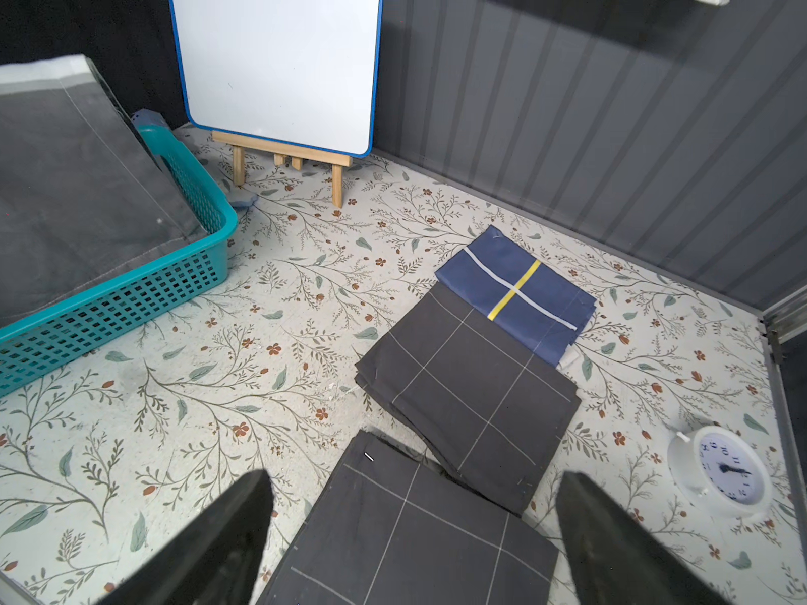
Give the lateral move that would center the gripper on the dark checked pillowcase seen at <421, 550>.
right by 0.1 centimeters
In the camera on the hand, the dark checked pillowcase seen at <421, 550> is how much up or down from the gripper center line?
down by 25.8 centimeters
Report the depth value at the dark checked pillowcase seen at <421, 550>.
32.3 centimeters
